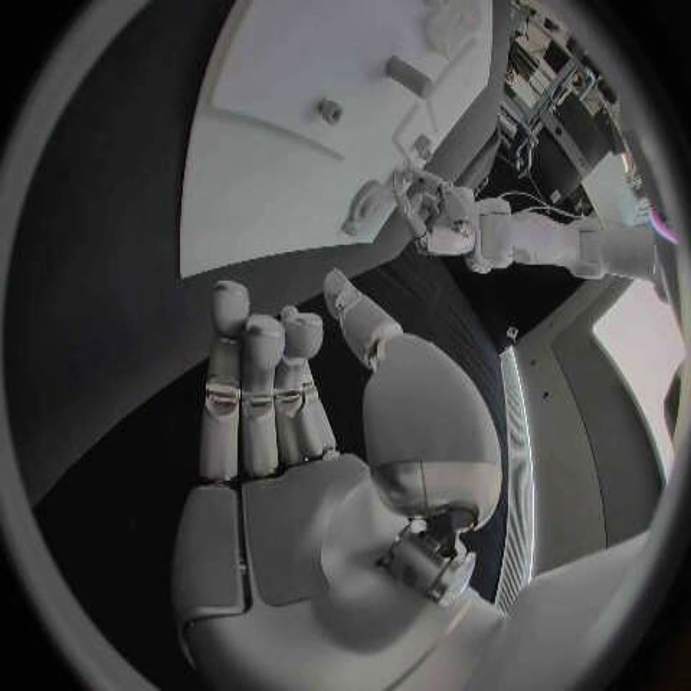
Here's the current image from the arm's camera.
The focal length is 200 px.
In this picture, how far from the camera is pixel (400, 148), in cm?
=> about 20.4 cm
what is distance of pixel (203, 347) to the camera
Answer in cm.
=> about 22.5 cm
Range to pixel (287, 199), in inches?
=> about 6.3 in
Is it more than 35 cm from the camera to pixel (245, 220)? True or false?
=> false
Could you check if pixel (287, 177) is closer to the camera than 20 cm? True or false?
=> true
